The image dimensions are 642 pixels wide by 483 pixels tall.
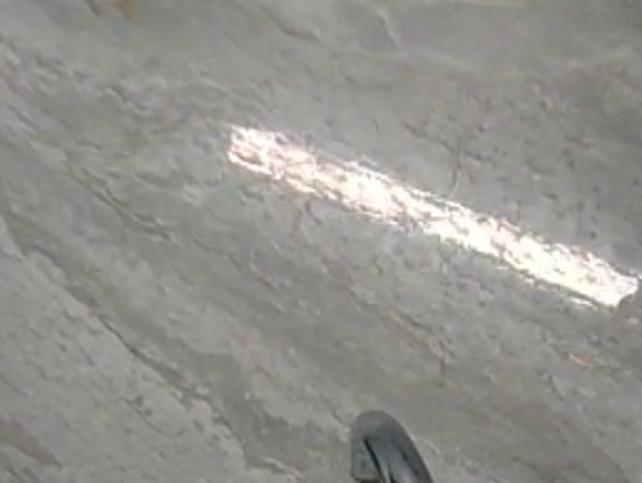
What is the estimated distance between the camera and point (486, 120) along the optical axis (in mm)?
161

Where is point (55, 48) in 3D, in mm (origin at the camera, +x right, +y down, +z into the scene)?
(-53, -39, 202)

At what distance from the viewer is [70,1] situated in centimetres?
19.6

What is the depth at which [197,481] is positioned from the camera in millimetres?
226

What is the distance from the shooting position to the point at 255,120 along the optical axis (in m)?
0.184

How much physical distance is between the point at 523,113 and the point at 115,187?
0.091 meters

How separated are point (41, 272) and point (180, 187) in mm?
48

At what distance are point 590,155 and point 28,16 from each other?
0.118 m

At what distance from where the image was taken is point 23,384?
24.4 cm

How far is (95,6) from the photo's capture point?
0.193 metres

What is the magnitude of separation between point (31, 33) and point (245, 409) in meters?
0.089

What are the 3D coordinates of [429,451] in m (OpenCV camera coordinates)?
(0.021, 0.041, 0.190)

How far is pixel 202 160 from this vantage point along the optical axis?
193 millimetres

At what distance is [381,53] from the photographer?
6.53 inches

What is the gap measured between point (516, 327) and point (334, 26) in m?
0.062

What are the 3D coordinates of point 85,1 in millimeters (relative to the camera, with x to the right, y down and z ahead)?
(-45, -47, 194)

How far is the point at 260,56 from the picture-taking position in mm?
178

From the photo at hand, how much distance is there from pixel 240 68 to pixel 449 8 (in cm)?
4.4
